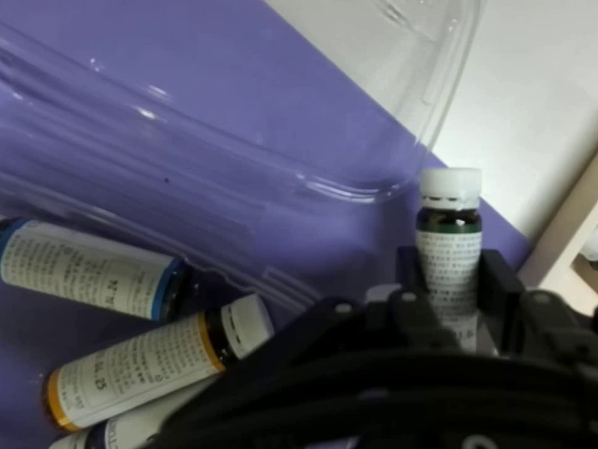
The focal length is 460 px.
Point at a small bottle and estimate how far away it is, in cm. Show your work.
Location: (115, 379)
Edge pixels: (145, 333), (169, 393)
Size in the image = sqrt((169 - 145)^2 + (393 - 333)^2) = 65 px
Actual size ≈ 2.3 cm
Depth = focal length * actual size / size in the image = 460 * 2.3 / 65 = 16.3 cm
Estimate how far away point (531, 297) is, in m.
0.13
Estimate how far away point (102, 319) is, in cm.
18.0
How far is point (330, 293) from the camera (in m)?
0.20
